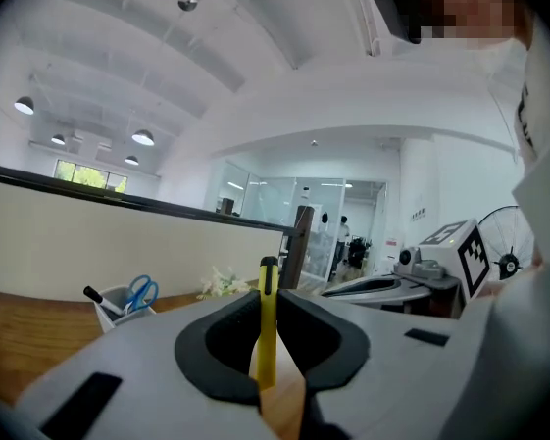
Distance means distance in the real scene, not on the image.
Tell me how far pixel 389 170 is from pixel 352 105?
2.062 meters

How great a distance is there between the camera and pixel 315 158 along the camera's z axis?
11.313 ft

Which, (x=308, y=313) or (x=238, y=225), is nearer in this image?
(x=308, y=313)

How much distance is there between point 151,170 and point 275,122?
16.537 feet

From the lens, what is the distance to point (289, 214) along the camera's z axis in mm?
3739

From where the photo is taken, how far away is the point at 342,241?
356.5cm

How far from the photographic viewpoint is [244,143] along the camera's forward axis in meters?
2.129

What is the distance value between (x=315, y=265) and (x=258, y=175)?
287.4cm

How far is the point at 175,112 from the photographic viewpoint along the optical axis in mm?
2874

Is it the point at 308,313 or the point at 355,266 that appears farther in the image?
the point at 355,266

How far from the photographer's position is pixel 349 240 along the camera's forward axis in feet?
13.202

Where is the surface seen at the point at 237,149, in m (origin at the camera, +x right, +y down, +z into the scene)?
(-0.643, -1.238, 2.381)

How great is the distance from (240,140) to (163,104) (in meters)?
2.750

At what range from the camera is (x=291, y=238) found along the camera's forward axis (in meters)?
1.375

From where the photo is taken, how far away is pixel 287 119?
1721 mm

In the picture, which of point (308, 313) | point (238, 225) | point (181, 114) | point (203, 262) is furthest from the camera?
point (181, 114)

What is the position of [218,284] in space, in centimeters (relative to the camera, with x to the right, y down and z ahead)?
(-15.5, 18.0, 37.3)

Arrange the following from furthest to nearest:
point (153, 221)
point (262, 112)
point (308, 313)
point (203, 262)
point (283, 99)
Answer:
point (262, 112), point (283, 99), point (203, 262), point (153, 221), point (308, 313)

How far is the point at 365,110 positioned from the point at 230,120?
2305 mm

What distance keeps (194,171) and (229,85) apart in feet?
6.795

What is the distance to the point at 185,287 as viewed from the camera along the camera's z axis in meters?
0.431

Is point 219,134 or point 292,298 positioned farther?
point 219,134

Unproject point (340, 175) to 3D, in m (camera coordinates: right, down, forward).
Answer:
(1.492, -0.992, 3.136)
